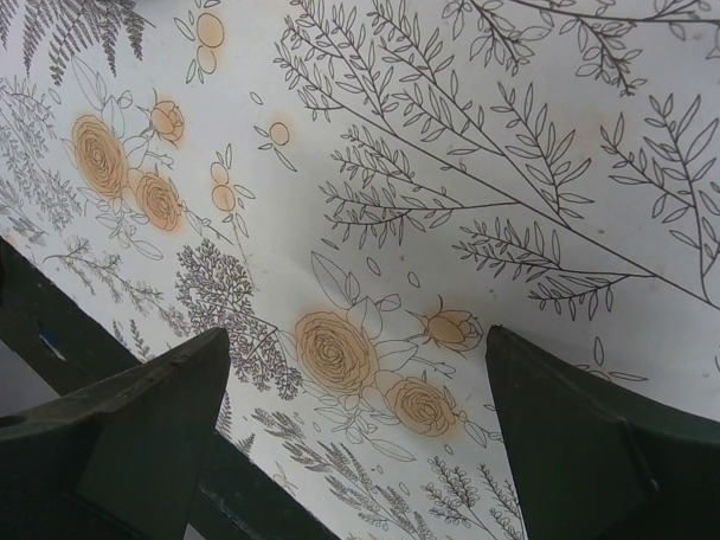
**Question:** Depth reading at the point at <108, 263>?
A) 13 centimeters
B) 25 centimeters
**Answer:** B

**Question:** what is distance between the point at <11, 204> and the point at <243, 492>
A) 48 centimeters
B) 5 centimeters
C) 23 centimeters
D) 11 centimeters
**Answer:** C

**Question:** How far is the point at <108, 263> from the point at <462, 436>?
A) 30 centimeters
B) 14 centimeters
C) 21 centimeters
**Answer:** C

**Question:** I want to know how far the point at <222, 295> is from the point at <203, 539>.
A) 34 centimeters
B) 80 centimeters
C) 22 centimeters
D) 52 centimeters
**Answer:** C

**Question:** What's the extra depth of the point at <243, 492> beyond the point at <522, 120>?
A) 41 centimeters
B) 15 centimeters
C) 25 centimeters
D) 9 centimeters
**Answer:** B

**Question:** Say the depth of the point at <203, 539>.
A) 16 centimeters
B) 33 centimeters
**Answer:** B

**Question:** Distance of the point at <462, 436> from camera < 30 centimeters?
A) Yes
B) No
**Answer:** A

**Question:** Does the point at <222, 295> appear deeper in the image than the point at <11, 204>?
A) No
B) Yes
**Answer:** A

